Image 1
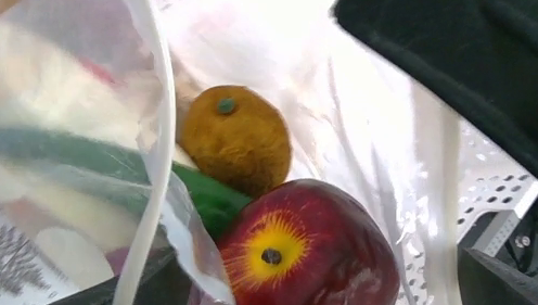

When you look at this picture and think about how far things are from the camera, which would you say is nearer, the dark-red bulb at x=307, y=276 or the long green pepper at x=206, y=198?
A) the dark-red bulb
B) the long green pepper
A
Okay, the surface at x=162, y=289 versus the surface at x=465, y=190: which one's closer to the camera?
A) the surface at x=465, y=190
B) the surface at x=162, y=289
B
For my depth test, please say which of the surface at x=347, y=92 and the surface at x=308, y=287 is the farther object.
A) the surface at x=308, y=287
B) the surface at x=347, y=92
B
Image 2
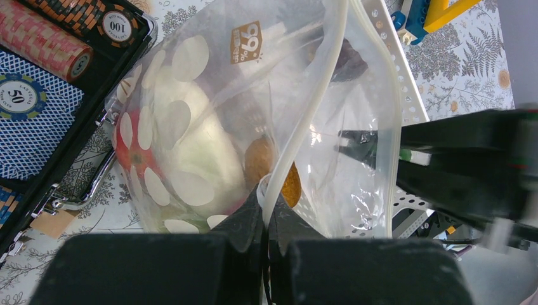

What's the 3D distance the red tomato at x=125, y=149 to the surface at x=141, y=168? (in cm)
2.6 centimetres.
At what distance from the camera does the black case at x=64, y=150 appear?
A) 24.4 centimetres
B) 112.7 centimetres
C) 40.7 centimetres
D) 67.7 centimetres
A
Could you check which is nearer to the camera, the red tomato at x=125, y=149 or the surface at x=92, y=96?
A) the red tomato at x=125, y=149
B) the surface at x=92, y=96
A
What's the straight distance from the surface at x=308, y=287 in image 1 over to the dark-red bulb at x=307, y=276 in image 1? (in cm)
0.4 centimetres.
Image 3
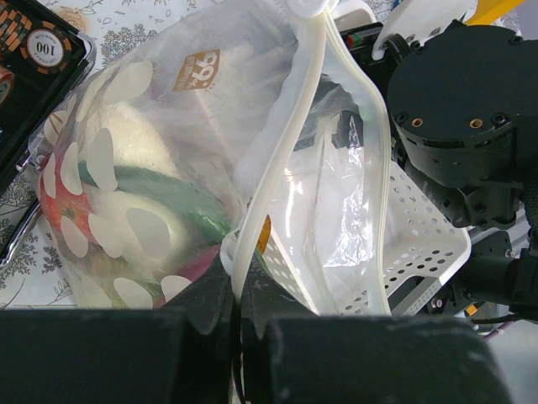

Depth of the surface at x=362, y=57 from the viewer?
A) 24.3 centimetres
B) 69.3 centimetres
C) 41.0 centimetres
A
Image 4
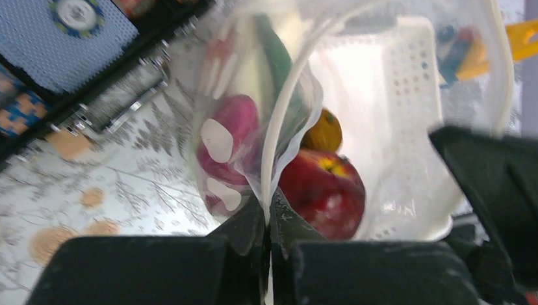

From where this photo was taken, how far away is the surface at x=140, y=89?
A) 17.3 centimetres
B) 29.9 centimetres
B
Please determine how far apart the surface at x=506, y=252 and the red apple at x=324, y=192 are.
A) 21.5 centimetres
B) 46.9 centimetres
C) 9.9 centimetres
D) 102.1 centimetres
C
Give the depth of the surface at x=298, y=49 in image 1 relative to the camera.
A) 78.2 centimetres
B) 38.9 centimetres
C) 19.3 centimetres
B
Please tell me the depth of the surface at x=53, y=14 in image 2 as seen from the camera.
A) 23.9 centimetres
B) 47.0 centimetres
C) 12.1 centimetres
A
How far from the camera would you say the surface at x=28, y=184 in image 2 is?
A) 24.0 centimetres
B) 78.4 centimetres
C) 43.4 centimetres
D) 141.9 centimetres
A
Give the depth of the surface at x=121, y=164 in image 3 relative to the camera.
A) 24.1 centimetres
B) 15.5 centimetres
B
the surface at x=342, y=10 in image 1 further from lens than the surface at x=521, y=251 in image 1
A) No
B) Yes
A
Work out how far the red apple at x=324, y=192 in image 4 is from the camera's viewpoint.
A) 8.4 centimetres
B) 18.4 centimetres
B
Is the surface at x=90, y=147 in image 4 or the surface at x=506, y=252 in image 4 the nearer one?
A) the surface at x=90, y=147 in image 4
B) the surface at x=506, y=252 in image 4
B
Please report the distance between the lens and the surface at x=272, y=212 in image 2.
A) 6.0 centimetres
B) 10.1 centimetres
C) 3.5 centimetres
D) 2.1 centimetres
B
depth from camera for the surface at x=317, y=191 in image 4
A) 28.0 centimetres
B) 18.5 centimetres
B
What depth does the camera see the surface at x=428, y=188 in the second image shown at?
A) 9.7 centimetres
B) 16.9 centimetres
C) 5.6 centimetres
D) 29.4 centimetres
B
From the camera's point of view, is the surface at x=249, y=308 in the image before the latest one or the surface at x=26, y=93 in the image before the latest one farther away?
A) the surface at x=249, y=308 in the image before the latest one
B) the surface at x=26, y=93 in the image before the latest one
B
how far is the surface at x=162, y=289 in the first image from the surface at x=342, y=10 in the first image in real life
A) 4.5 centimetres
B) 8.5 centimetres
B
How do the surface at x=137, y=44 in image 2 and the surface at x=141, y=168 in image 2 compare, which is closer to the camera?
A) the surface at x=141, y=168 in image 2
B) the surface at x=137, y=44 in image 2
A
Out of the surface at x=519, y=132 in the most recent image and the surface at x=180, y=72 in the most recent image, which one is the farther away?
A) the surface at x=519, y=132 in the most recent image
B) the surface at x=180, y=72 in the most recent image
A
